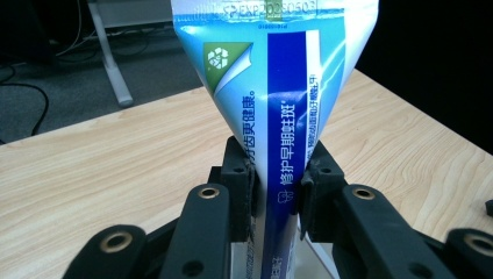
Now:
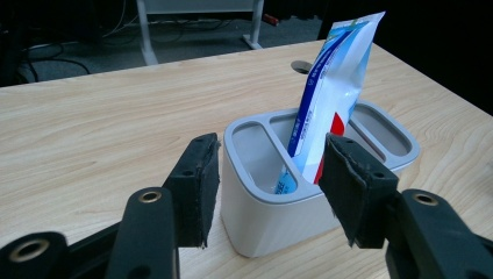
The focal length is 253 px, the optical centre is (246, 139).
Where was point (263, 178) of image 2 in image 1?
out of view
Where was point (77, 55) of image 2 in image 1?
[31, 77]
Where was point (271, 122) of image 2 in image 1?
hidden
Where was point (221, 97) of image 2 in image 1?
[169, 156]
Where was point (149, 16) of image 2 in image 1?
[108, 30]
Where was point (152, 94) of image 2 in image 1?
[84, 164]
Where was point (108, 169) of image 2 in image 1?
out of view
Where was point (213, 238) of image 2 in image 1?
out of view
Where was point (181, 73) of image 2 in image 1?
[122, 129]
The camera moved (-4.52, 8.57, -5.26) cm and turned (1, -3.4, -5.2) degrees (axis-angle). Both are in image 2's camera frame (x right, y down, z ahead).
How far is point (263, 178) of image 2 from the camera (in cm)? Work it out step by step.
Same point in image 1: out of view, so can't triangulate
Estimated depth ≈ 23.6 cm
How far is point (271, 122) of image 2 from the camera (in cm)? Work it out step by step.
Same point in image 1: hidden, so can't triangulate
Estimated depth ≈ 20.4 cm
